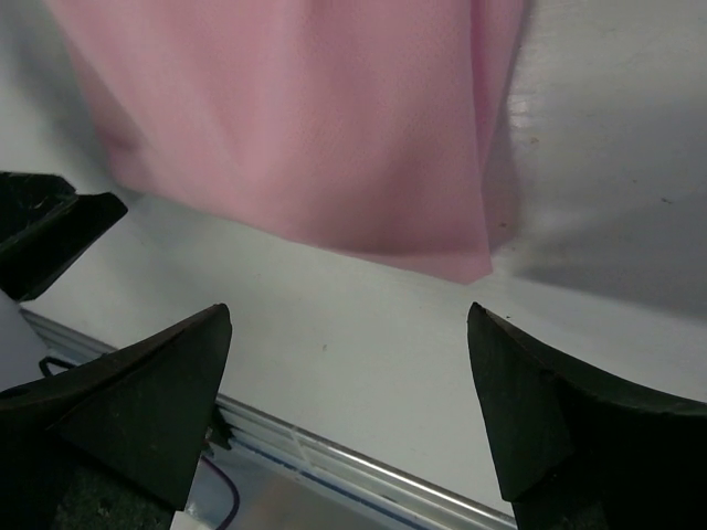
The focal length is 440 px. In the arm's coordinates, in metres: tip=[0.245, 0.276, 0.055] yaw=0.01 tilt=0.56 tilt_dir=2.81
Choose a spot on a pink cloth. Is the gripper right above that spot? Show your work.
Pink cloth: at (327, 124)
Spot straight below the gripper: (405, 249)
Error right in the picture ≈ -0.015 m
Error up in the picture ≈ 0.060 m
Picture right, in the arm's axes = (cos(yaw), sin(yaw)) = (cos(0.01), sin(0.01)) = (1.000, 0.010)
Picture up, in the arm's axes = (-sin(yaw), cos(yaw)) = (-0.010, 1.000)
Move = error right · picture right + error up · picture up = -0.015 · (1.000, 0.010) + 0.060 · (-0.010, 1.000) = (-0.016, 0.060) m
Goal = tip + move = (0.245, 0.276) + (-0.016, 0.060) = (0.229, 0.336) m
Distance to move = √((-0.016)² + 0.060²) = 0.062 m
Lined up (within 0.02 m)? 0.062 ≥ 0.02, so no
